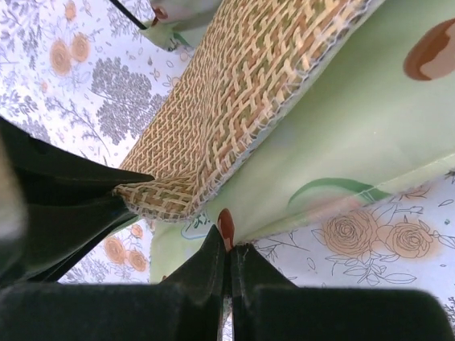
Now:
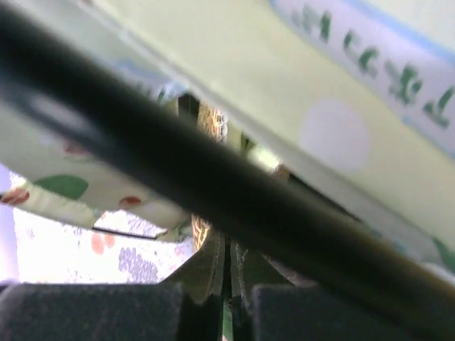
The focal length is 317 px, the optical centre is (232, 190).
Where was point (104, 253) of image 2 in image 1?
[72, 70]
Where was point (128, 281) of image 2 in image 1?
[105, 104]
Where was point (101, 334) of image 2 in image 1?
on the gripper
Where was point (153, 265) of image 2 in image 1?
[144, 79]
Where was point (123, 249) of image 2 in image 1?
[101, 61]
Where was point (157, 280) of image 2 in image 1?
[150, 98]
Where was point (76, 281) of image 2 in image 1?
[29, 111]
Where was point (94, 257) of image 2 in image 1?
[56, 77]
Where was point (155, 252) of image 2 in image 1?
[150, 61]
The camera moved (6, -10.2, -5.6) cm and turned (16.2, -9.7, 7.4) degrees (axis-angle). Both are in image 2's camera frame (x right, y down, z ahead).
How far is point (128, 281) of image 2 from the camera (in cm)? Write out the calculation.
Match in image 1: (105, 104)
Lens distortion: small
Without the rotation = (105, 104) rotated by (-16.2, 9.7, -7.4) degrees = (163, 210)
Disparity in y = 210 − 281 = -71 px
Pixels from centre = 210 − 190 = 20 px
Depth = (focal length × move down − pixels from centre × move ahead) ÷ disparity = (317 × (-10.2) − 20 × (-5.6)) ÷ (-71) = (-3233.4 − (-112)) ÷ (-71) = -3121.4 ÷ (-71) = 44.0 cm
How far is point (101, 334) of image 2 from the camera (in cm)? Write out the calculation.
Match in image 1: it moves with the camera, so can't triangulate
Depth by eye ≈ 3.1 cm
